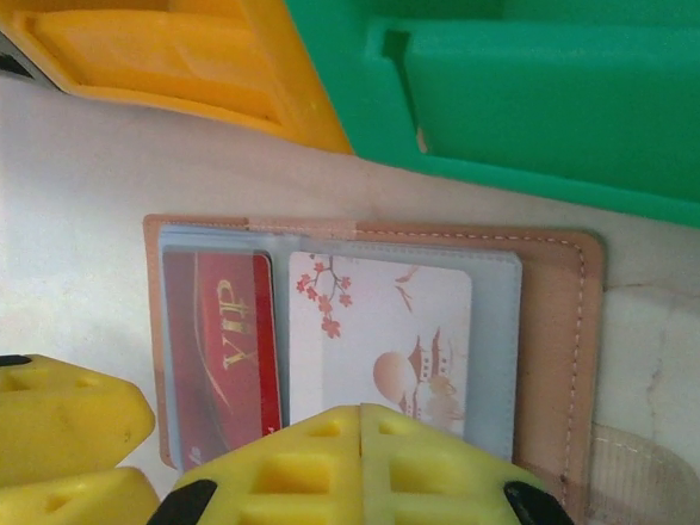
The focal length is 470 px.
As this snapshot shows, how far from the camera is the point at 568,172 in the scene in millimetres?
64

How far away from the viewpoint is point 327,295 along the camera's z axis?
4.98 inches

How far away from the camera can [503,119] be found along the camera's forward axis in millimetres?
63

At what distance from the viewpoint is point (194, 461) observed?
0.168 m

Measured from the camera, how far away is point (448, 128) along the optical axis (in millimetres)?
69

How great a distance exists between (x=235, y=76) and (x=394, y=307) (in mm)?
63

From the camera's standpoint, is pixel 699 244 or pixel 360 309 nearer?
pixel 699 244

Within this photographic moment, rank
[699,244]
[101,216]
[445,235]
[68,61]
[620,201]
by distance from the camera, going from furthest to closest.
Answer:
[101,216] > [68,61] > [445,235] > [699,244] > [620,201]

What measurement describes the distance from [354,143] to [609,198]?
0.138 feet

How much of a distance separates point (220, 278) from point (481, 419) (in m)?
0.089

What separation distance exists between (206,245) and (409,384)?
8.0 cm

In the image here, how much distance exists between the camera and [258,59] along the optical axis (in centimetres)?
8.5

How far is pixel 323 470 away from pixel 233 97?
0.078 m

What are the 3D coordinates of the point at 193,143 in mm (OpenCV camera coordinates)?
(-56, -43, 168)

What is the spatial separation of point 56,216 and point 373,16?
0.777ft

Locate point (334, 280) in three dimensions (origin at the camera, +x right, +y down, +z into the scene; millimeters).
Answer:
(-4, 5, 125)

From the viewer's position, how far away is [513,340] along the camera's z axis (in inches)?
3.87

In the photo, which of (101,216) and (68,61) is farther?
(101,216)

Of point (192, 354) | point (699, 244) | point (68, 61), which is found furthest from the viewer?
point (192, 354)

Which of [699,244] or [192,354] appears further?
[192,354]

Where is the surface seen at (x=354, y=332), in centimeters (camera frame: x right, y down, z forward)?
(0.1, 1.8, 12.2)

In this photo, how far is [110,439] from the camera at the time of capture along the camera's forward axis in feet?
0.398

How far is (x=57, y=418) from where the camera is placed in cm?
11.5
